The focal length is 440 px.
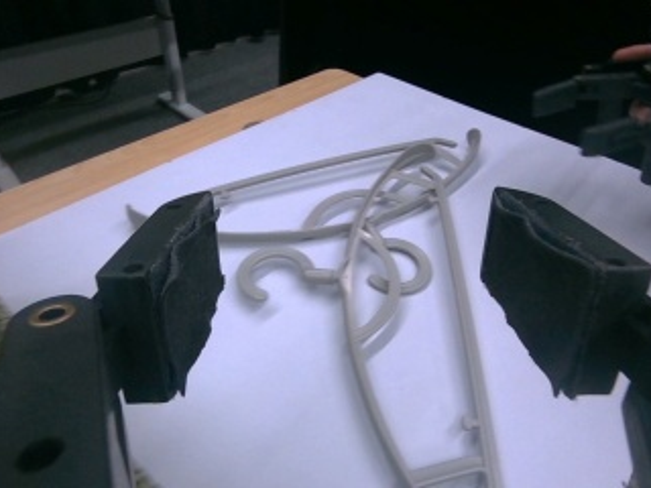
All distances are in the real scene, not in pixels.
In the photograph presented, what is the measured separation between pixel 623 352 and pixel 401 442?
23.8cm

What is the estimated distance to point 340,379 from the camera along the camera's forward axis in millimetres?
318

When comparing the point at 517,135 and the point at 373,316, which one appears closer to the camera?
the point at 373,316

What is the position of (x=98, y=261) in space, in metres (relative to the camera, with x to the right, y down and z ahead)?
(-0.201, 0.015, 0.390)

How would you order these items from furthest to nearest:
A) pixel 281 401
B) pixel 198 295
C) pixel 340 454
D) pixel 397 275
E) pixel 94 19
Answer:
pixel 94 19 → pixel 397 275 → pixel 281 401 → pixel 340 454 → pixel 198 295

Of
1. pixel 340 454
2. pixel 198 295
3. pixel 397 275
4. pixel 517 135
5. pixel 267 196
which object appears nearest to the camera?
pixel 198 295

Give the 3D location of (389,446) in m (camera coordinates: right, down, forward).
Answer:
(0.040, 0.126, 0.273)

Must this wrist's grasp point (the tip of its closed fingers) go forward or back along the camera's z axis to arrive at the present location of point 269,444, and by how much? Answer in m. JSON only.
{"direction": "forward", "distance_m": 0.170}

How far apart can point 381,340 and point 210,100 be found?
199.5 cm

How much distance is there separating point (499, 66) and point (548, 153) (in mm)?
474

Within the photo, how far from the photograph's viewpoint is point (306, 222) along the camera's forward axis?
429mm

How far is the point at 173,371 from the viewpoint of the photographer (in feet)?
0.266

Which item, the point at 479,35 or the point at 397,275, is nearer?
the point at 397,275

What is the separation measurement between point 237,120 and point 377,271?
1.143ft

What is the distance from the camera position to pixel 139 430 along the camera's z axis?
28.3 cm

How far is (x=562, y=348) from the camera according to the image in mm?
82

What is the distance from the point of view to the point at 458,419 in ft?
0.985

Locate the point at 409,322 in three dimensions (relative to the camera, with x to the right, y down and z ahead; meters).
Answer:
(0.069, 0.064, 0.359)

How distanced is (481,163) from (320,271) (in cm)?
29.0

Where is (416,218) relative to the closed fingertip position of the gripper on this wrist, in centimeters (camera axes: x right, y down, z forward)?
(8.4, -2.8, 34.6)

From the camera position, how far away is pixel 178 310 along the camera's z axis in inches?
3.27

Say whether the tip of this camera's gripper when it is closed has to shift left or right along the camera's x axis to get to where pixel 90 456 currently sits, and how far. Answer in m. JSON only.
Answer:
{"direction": "left", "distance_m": 0.036}

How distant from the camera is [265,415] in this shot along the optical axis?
29.5 cm

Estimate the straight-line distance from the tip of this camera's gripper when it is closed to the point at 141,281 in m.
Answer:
0.056

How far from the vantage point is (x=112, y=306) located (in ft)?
0.245

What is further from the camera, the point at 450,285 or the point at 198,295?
the point at 450,285

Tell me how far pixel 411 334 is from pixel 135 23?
1825 millimetres
